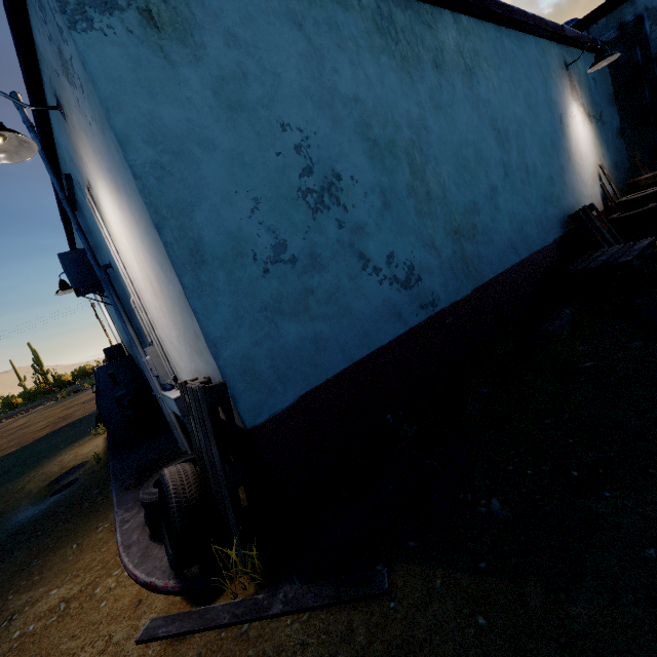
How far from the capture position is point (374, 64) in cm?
311

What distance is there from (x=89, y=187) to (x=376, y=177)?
2664 mm

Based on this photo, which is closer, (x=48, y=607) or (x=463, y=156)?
(x=48, y=607)

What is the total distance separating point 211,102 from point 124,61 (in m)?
0.49

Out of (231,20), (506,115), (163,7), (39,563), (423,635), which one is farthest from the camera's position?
(506,115)

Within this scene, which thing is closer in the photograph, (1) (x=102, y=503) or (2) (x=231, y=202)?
(2) (x=231, y=202)

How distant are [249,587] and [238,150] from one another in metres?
2.83

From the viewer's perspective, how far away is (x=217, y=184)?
215 cm

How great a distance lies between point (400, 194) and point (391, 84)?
111cm

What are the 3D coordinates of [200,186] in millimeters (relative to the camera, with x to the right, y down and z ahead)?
(-811, -902, 2084)

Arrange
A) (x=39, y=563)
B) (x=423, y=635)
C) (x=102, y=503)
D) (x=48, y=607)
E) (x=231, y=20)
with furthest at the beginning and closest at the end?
(x=102, y=503), (x=39, y=563), (x=48, y=607), (x=231, y=20), (x=423, y=635)

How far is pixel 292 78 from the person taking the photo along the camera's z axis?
8.39ft

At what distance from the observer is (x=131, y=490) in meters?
3.98

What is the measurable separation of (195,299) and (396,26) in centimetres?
354

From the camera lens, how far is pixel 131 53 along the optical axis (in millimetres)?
1923

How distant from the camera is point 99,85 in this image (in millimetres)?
1814

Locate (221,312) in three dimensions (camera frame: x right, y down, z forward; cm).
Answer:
(-68, -10, 209)

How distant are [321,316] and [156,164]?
143cm

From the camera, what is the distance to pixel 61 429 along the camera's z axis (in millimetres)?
12516

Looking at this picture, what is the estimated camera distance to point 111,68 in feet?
6.09

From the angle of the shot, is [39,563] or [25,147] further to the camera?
[39,563]

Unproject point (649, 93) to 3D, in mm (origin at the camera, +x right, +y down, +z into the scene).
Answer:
(7286, -5328, 7461)

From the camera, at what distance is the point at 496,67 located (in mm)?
4523
